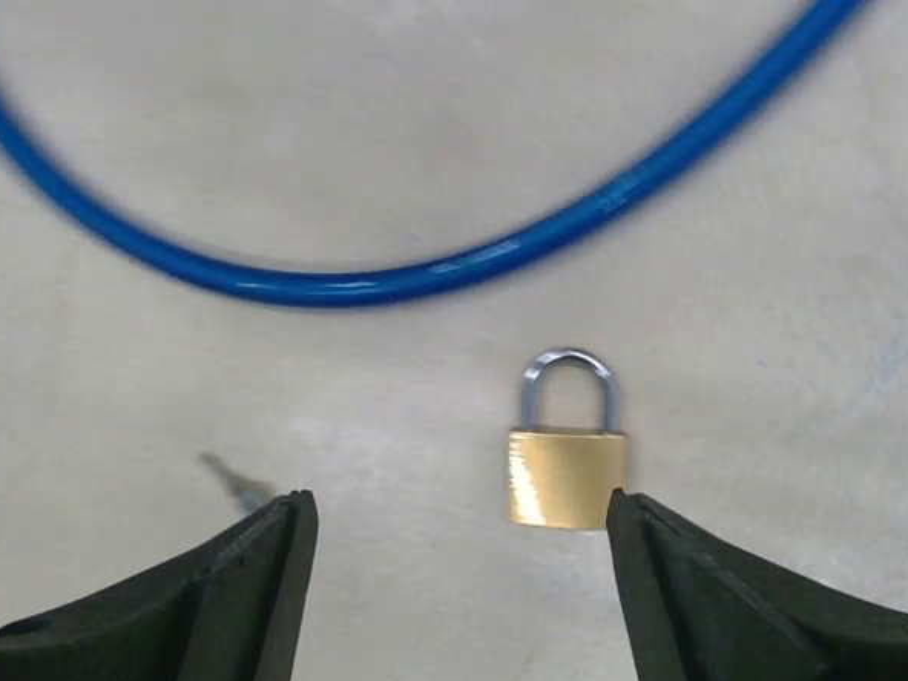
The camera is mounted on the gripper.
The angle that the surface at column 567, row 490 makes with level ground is 10°.
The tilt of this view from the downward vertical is 14°.
